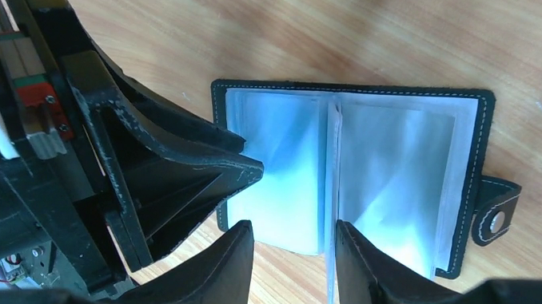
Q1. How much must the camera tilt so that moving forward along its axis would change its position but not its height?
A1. 58 deg

